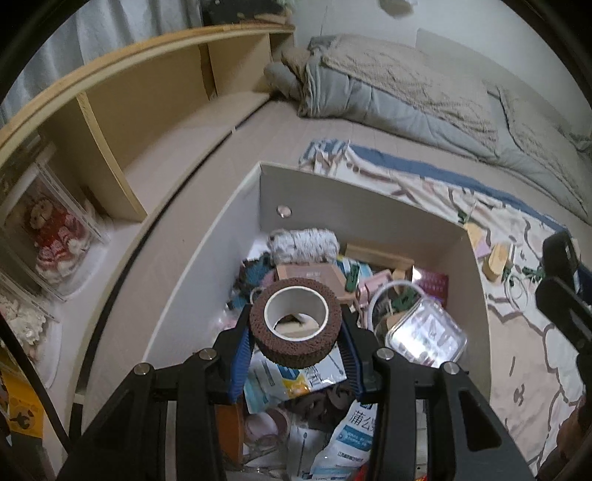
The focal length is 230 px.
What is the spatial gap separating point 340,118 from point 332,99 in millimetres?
84

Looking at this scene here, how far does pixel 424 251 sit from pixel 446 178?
0.285m

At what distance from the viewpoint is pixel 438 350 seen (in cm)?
17.1

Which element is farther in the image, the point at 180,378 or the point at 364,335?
the point at 364,335

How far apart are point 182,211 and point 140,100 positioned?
41.2cm

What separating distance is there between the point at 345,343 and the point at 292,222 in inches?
8.52

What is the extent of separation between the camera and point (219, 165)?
0.446m

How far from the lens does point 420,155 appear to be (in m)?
0.521

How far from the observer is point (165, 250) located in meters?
0.323

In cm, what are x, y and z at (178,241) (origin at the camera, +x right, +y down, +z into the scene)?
(-18.7, -2.0, 33.4)

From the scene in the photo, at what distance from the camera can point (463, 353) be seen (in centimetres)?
16.4

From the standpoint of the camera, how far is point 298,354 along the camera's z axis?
0.084 m

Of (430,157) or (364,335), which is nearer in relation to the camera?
(364,335)

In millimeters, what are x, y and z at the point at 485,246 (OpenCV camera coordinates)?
(353, -14, 308)

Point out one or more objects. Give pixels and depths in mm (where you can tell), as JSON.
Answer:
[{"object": "wooden shelf", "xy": [148, 122], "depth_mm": 473}, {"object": "clear plastic case", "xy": [426, 335]}, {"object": "white box", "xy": [355, 189], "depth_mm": 229}]

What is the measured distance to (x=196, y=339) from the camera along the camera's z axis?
18.2 centimetres

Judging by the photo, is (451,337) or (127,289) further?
(127,289)

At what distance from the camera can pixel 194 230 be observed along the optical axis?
0.346m
